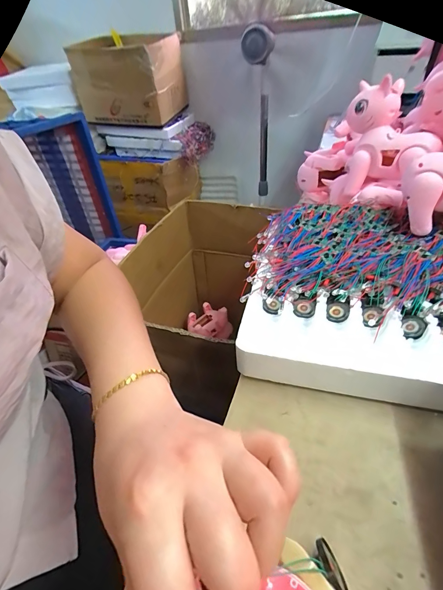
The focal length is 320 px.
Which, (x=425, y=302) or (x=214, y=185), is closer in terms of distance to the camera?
(x=425, y=302)

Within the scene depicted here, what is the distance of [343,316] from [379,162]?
299 mm

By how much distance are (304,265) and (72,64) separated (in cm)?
136.8

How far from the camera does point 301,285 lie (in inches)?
13.19

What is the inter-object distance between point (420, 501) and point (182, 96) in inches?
60.76

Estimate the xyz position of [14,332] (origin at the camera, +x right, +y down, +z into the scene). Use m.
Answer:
(-0.119, 0.021, 0.181)

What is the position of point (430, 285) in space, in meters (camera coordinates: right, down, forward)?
(0.208, -0.010, 0.317)

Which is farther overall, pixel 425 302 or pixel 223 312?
pixel 223 312

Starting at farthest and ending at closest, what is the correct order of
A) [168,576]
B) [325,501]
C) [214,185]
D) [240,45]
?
[214,185], [240,45], [325,501], [168,576]

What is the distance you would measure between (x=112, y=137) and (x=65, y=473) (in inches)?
57.01

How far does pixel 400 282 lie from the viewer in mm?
323

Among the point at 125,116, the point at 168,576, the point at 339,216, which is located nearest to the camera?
the point at 168,576

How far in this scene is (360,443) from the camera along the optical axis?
24.5 centimetres

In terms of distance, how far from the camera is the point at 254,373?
28.8cm

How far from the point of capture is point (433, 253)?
33.9 cm

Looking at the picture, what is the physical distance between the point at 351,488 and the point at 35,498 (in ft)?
0.73

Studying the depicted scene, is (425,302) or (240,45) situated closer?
(425,302)

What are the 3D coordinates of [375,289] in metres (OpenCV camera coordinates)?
(0.159, -0.006, 0.326)

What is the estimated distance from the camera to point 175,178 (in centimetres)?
128.2

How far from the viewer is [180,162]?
4.289 feet

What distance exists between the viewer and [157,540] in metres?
0.12

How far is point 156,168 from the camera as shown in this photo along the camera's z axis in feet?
4.07
